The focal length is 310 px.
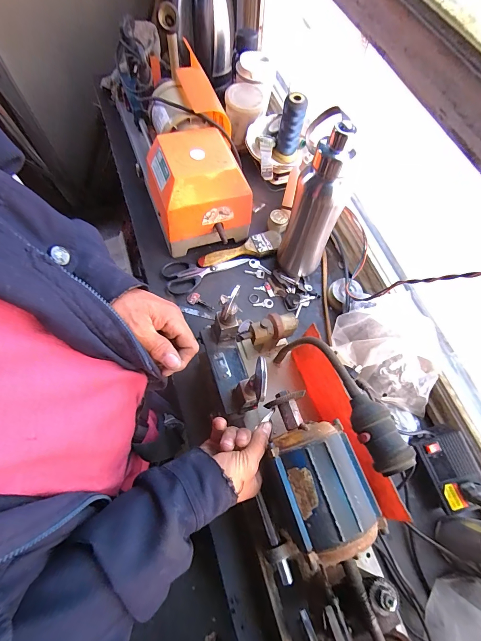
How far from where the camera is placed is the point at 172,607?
1.045m

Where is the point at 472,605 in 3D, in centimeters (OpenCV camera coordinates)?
(28.6, 35.2, 38.6)

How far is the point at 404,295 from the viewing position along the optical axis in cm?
52.5

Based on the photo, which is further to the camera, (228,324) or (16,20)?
(16,20)

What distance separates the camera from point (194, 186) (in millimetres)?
491

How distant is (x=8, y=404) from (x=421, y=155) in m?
0.692

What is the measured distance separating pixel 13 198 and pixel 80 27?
934 millimetres

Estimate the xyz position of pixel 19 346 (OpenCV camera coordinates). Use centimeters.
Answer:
(-15.1, 1.7, 21.4)

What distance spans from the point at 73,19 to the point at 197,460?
1.141 meters

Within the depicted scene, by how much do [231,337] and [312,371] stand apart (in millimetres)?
131

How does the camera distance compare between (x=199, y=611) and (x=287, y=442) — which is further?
(x=199, y=611)

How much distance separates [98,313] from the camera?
0.266 m

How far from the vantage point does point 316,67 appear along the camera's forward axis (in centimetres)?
62.1

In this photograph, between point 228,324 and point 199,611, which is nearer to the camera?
point 228,324

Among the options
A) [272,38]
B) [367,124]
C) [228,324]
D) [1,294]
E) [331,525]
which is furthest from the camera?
[272,38]

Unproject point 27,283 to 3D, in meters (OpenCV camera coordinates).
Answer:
(-0.139, -0.024, 0.204)

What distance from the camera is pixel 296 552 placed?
40.0 centimetres

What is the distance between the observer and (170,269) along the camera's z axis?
0.579 m

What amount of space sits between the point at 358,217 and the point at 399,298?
0.175 meters

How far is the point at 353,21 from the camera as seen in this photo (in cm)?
46.0

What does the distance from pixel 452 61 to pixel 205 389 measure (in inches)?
20.45

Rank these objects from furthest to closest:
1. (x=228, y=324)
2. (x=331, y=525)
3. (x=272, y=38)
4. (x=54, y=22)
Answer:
(x=54, y=22), (x=272, y=38), (x=228, y=324), (x=331, y=525)

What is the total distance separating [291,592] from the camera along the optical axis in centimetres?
38.7
